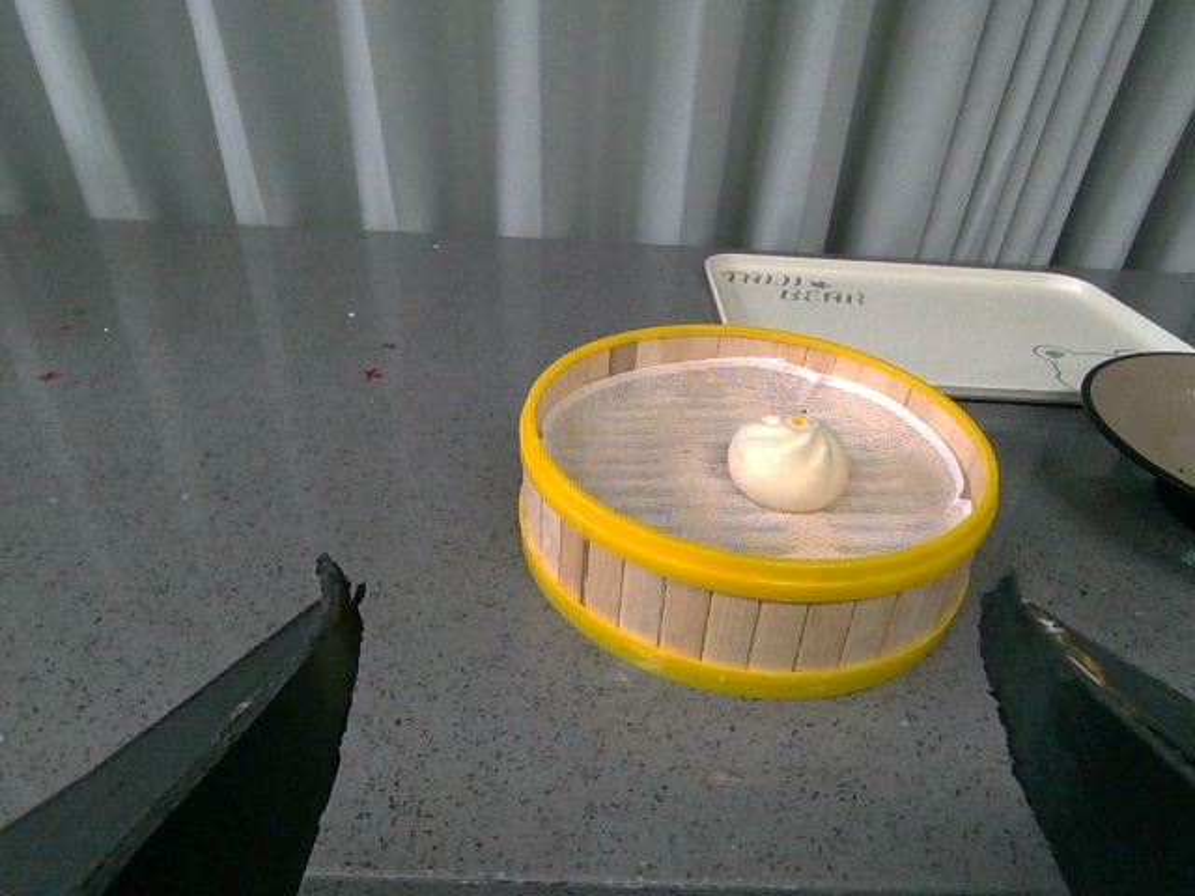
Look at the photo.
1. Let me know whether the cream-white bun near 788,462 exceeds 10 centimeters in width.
No
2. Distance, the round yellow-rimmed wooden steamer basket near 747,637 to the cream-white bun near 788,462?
Roughly 0.097 meters
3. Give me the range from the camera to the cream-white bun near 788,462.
Roughly 0.343 meters
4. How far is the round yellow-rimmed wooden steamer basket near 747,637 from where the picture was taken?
Roughly 0.279 meters
